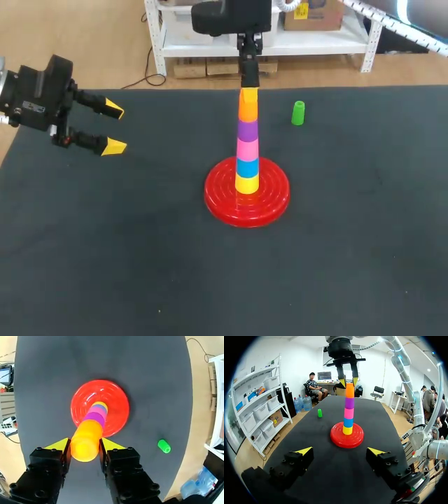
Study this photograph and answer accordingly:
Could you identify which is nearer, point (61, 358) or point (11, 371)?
point (61, 358)

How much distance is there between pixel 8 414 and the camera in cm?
45.7

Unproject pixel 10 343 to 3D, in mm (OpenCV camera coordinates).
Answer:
(-1342, -986, 819)

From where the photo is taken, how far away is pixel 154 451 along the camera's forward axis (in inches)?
14.72

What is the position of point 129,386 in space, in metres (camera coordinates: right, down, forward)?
(0.054, -0.096, 0.321)

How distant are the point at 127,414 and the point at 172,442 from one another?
20.5 centimetres

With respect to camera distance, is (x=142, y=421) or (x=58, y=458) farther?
(x=142, y=421)

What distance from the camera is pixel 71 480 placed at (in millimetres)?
407

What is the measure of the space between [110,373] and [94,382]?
0.055 meters

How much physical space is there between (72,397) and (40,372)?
0.484 ft

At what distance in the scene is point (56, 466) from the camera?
73mm

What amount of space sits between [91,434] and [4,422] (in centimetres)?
62.4

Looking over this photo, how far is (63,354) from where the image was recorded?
29.2cm

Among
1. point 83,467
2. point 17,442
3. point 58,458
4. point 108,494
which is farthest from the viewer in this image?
point 17,442

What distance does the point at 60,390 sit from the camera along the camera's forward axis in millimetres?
321

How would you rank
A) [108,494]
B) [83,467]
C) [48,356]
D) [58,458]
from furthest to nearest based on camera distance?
[108,494] > [83,467] > [48,356] > [58,458]

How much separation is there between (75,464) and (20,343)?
1.737 ft

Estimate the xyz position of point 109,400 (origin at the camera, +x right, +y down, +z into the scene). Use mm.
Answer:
(-6, -53, 307)

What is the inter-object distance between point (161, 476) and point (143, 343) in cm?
48.9

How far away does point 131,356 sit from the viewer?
0.298 metres

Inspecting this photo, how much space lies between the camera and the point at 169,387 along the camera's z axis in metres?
0.321

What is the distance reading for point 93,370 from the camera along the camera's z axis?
308 mm

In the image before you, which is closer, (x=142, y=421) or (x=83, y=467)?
(x=142, y=421)
